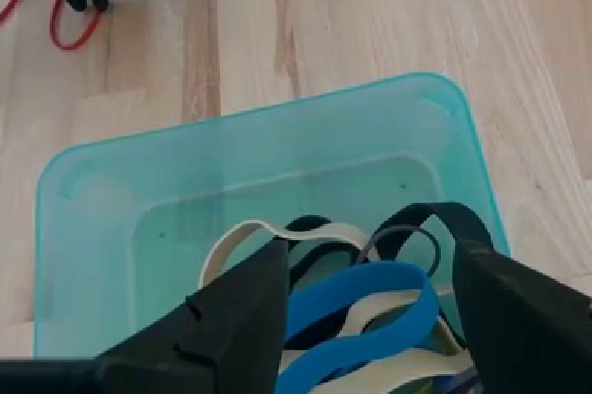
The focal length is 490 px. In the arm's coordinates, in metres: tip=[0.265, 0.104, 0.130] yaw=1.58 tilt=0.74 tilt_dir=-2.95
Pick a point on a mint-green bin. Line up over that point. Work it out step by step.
Mint-green bin: pixel (354, 151)
Spot straight below the gripper: (387, 307)
Gap right in the image ≈ -0.014 m
Gap up in the image ≈ 0.085 m
Image right, in the arm's axes = (cos(yaw), sin(yaw)) = (cos(1.58), sin(1.58)) = (-0.009, 1.000)
Image up, in the arm's axes = (-sin(yaw), cos(yaw)) = (-1.000, -0.009)
Move = gap right × image right + gap up × image up = -0.014 × (-0.009, 1.000) + 0.085 × (-1.000, -0.009) = (-0.085, -0.015) m
Goal = tip + move = (0.265, 0.104) + (-0.085, -0.015) = (0.180, 0.089) m
Distance to move = √((-0.085)² + (-0.015)²) = 0.086 m
Lined up to begin with (within 0.02 m)? 0.086 ≥ 0.02, so no
